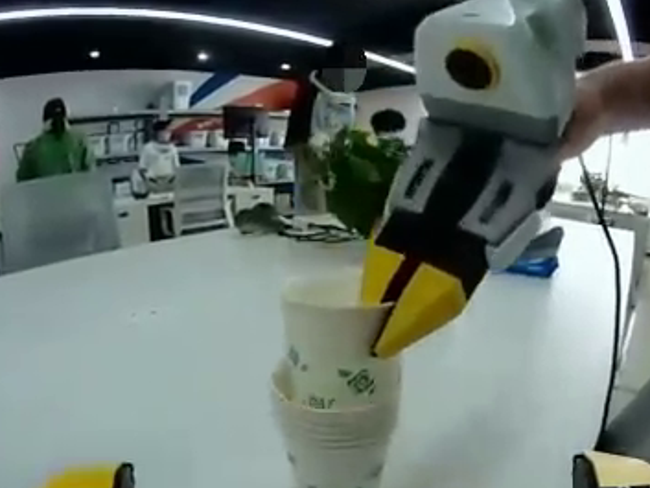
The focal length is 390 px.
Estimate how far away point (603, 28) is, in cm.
324.9
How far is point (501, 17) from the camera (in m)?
0.13
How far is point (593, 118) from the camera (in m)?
0.19
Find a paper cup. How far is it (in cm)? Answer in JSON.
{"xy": [330, 330], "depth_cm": 17.1}
